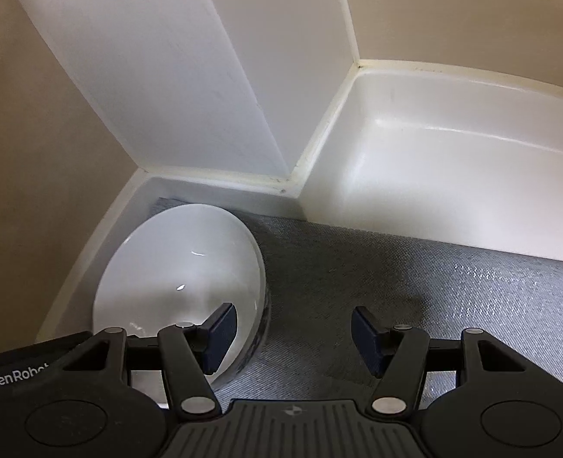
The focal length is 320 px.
- whether the bowl at (185,274) is farther from the viewer than the spot at pixel (473,128)
Return JSON.
- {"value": false}
- Which has more distance from the camera: the spot at pixel (373,300) or the spot at pixel (435,89)? Return JSON.
- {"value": "spot at pixel (435,89)"}
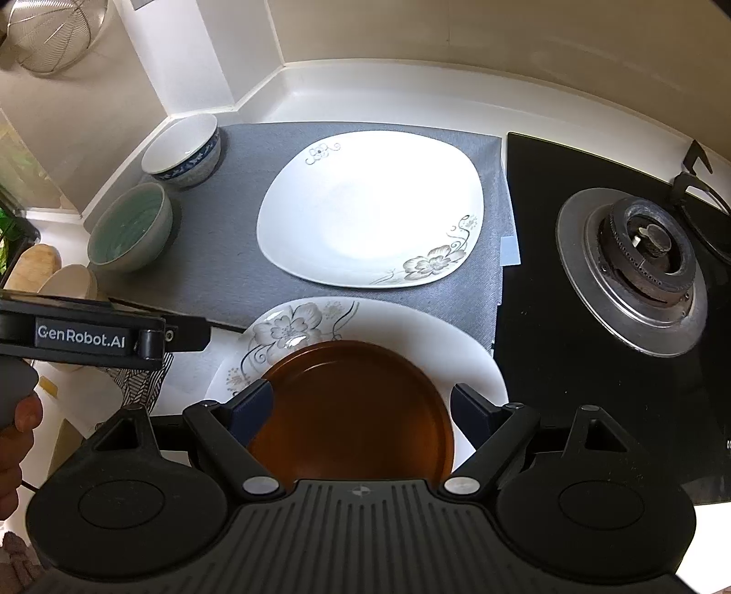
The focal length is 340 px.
- whether the spot at pixel (327,176) is farther from the viewer than the burner at (640,270)
Return JSON.
- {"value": true}
- Which has more distance from the camera: the teal bowl at (130,226) or the brown plate at (352,402)? Return JSON.
- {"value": "teal bowl"}
